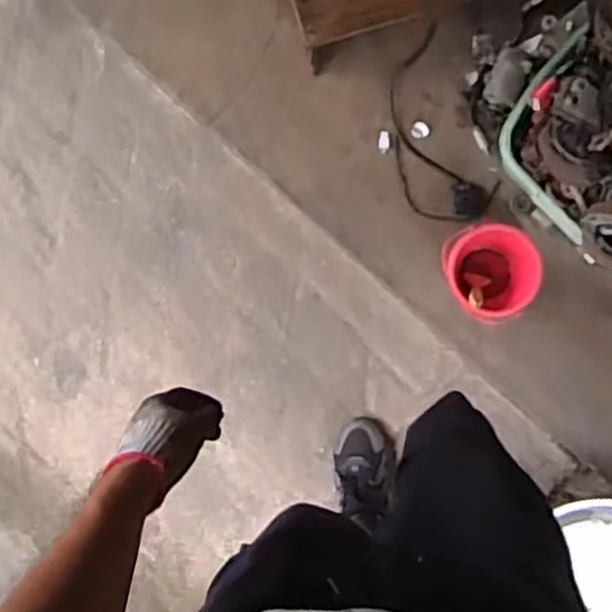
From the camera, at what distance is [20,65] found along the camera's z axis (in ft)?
5.122

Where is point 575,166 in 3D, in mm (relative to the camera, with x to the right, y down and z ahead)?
(427, -221, 1203)

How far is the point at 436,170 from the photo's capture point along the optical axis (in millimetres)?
1434

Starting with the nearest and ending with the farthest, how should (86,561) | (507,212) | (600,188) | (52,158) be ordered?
(86,561)
(600,188)
(507,212)
(52,158)

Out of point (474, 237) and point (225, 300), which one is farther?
point (225, 300)

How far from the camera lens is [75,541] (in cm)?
55.7

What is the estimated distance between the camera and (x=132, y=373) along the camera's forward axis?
5.244 feet

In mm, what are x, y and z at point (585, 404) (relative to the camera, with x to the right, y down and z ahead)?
(529, 186, 1431)

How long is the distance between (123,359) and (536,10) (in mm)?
1067

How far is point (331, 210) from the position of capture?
1458 millimetres

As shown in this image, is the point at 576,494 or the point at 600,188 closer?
the point at 600,188

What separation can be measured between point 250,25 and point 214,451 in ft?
2.823

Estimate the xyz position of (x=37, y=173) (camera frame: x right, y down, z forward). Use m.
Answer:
(-0.552, -0.273, 1.563)

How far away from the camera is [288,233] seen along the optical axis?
1.474 m

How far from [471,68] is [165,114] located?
0.598 m

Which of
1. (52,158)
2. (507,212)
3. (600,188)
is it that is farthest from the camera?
(52,158)

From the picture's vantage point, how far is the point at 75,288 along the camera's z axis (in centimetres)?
158.3

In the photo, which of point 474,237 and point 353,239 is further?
point 353,239

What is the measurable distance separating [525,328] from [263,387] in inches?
20.42

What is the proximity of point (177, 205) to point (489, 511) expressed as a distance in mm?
984

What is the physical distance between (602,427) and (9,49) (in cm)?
140.2

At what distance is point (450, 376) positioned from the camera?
1.451 meters

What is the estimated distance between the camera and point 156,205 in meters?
1.531
